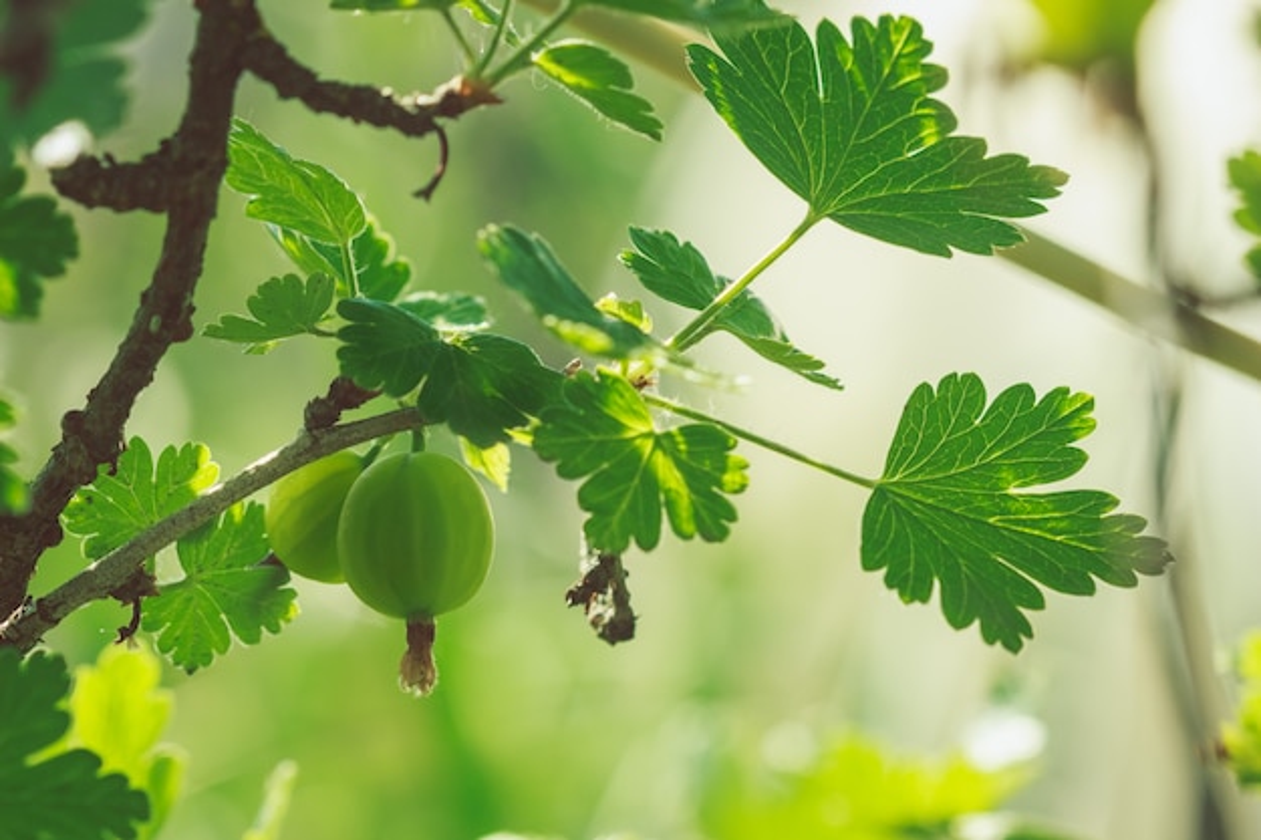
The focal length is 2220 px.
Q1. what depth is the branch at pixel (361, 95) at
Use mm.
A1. 198

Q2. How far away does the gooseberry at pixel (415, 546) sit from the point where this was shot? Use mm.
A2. 218

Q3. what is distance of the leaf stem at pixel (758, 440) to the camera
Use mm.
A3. 213

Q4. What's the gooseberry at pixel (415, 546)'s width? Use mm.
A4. 15

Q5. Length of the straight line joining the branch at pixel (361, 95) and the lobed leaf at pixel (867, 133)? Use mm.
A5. 61

